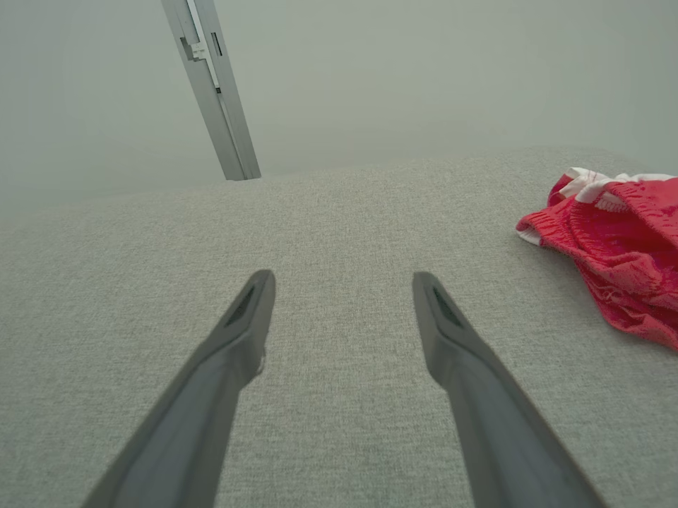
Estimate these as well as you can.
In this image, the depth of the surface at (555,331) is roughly 191 mm.
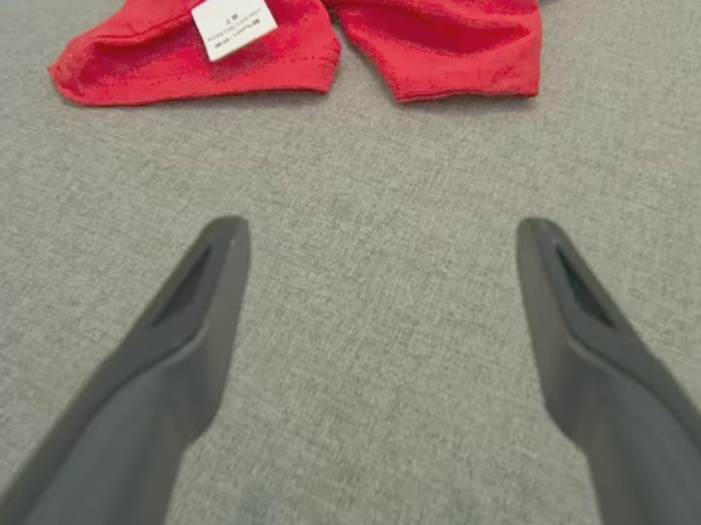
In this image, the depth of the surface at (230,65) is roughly 230 mm.
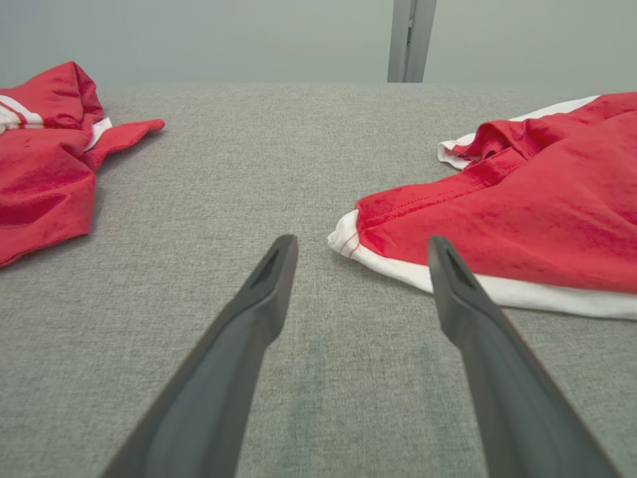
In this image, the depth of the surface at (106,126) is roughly 274 mm.
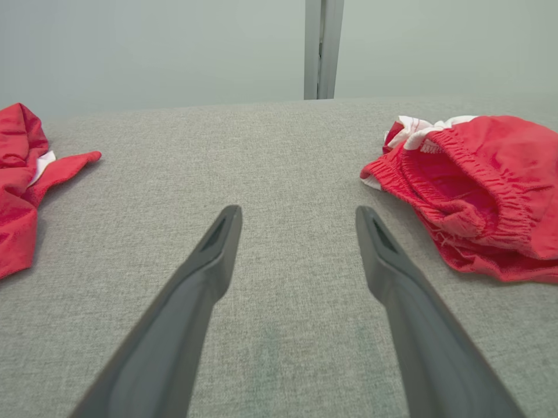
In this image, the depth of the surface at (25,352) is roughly 144 mm.
